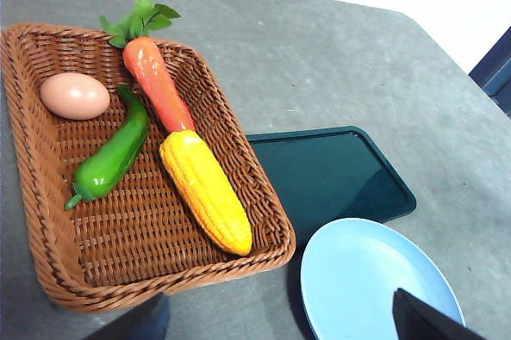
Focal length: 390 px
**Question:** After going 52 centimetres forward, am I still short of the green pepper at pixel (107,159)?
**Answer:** no

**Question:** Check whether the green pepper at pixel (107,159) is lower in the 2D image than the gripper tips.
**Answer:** No.

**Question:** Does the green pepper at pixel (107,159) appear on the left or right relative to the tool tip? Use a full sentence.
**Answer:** The lateral correction needed for the green pepper at pixel (107,159) is to the left.

